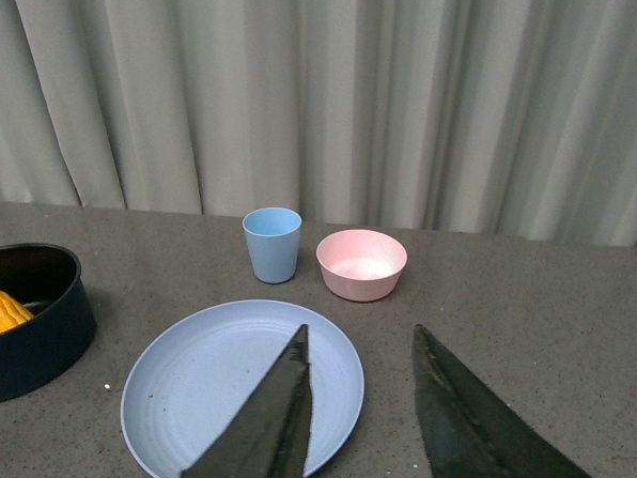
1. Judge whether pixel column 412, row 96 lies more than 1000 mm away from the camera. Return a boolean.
False
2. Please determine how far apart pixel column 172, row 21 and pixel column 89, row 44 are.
14.5 cm
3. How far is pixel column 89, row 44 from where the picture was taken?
63.8 cm
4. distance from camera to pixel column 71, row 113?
66.2 cm
